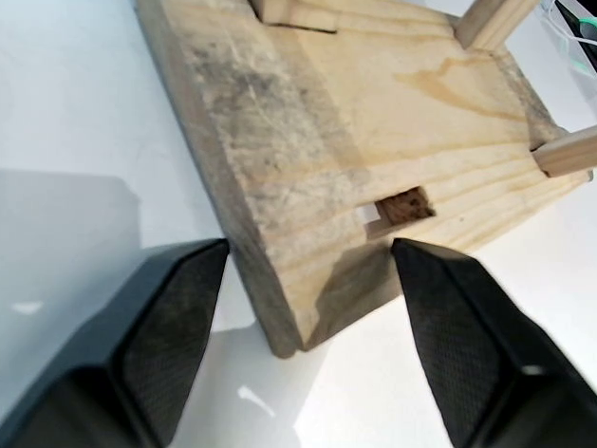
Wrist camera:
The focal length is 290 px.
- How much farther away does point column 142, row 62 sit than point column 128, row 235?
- 23 millimeters
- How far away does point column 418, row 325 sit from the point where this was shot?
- 81 millimeters
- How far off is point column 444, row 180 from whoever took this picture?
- 129 millimeters
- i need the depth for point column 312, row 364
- 106 millimeters
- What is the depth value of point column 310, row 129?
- 103 millimeters
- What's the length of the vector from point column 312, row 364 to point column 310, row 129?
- 86 millimeters
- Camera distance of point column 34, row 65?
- 99 millimeters
